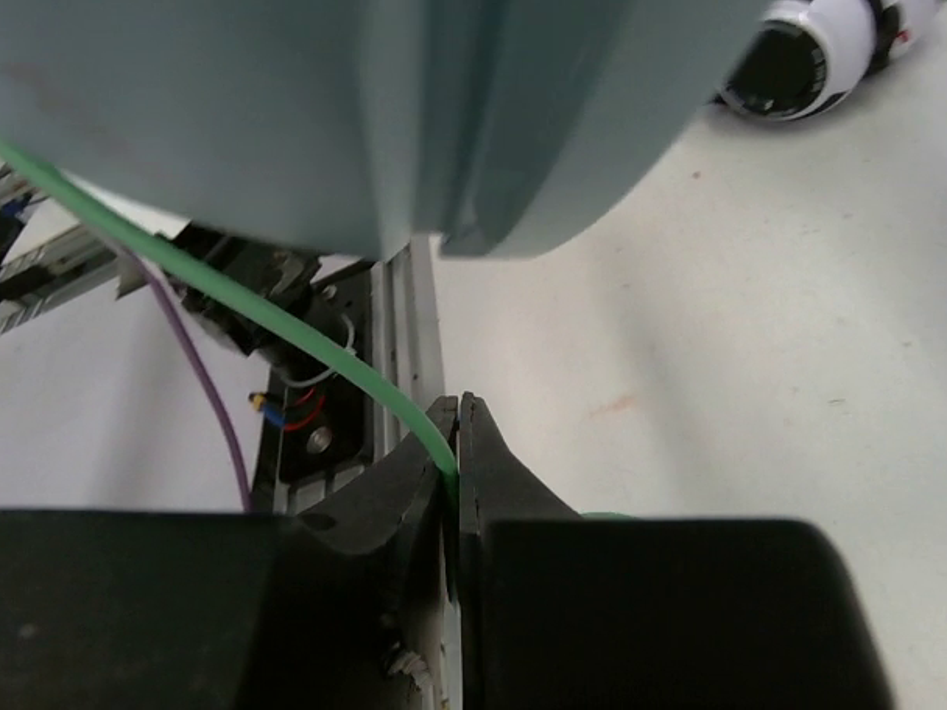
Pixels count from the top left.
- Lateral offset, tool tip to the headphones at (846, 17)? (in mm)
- Around 215 millimeters right.
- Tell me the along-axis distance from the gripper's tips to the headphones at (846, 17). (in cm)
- Approx. 29.0 centimeters.
